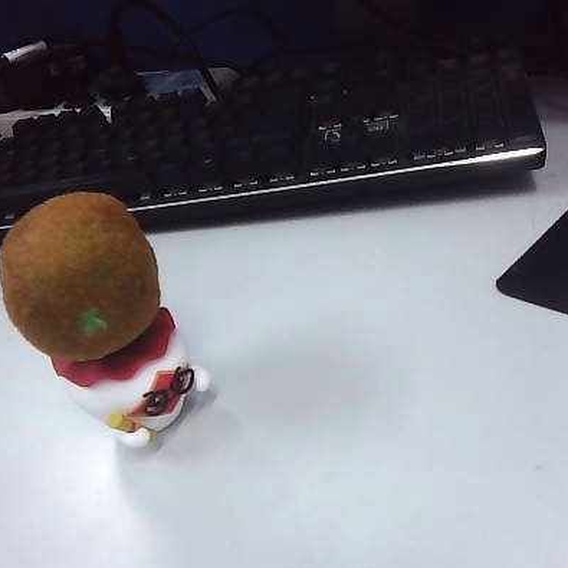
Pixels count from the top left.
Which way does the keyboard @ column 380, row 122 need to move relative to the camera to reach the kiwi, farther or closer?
closer
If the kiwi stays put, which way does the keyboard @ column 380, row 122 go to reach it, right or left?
left
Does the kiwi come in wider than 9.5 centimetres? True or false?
false
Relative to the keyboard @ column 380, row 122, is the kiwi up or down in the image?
down
